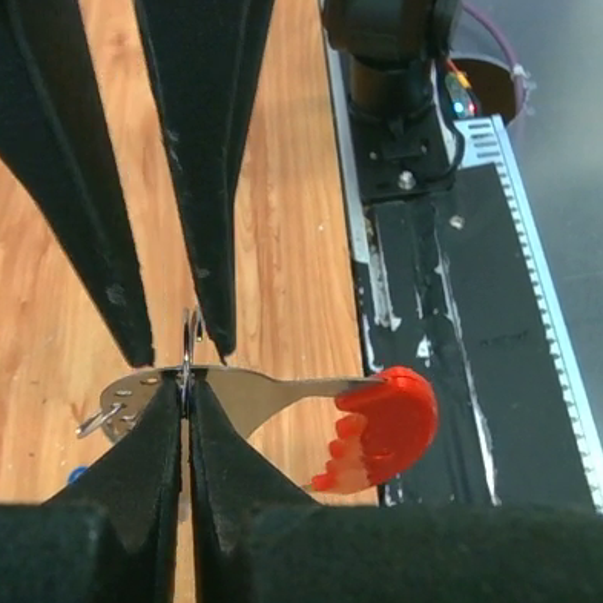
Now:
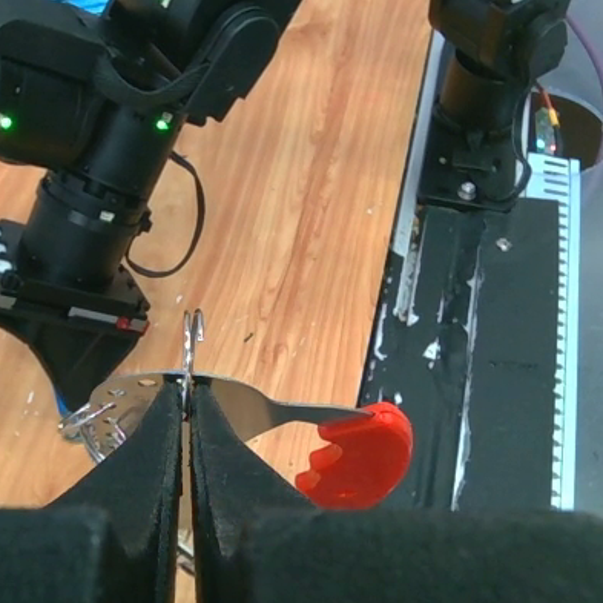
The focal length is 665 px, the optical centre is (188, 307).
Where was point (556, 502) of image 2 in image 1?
[587, 463]
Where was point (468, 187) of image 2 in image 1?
[406, 177]
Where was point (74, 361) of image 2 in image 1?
hidden
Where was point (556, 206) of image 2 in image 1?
[493, 168]
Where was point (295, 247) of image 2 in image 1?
[262, 286]
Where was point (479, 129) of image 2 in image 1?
[398, 116]
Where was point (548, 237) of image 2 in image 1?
[496, 201]
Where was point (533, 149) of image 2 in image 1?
[454, 116]
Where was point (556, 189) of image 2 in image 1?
[488, 151]
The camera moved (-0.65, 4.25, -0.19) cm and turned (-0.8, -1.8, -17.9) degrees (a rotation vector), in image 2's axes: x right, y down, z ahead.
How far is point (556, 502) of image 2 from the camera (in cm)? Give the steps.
Match in image 1: (587, 463)
Lens distortion: small
With the camera's turn undone = (587, 463) rotated by (0.8, 1.8, 17.9) degrees = (546, 576)
Parallax in y = 576 − 502 = 74 px
Pixels from centre = 576 − 307 = 269 px
Depth = (focal length × move down − pixels from centre × move ahead) ÷ parallax = (665 × 4.25 − 269 × (-0.19)) ÷ 74 = (2826.25 − (-51.11)) ÷ 74 = 2877.36 ÷ 74 = 38.9 cm
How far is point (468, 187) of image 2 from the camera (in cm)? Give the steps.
Match in image 1: (406, 177)
Lens distortion: small
With the camera's turn undone = (406, 177) rotated by (0.8, 1.8, 17.9) degrees = (461, 244)
Parallax in y = 244 − 187 = 57 px
Pixels from centre = 244 − 307 = -63 px
Depth = (focal length × move down − pixels from centre × move ahead) ÷ parallax = (665 × 4.25 − (-63) × (-0.19)) ÷ 57 = (2826.25 − 11.97) ÷ 57 = 2814.28 ÷ 57 = 49.4 cm
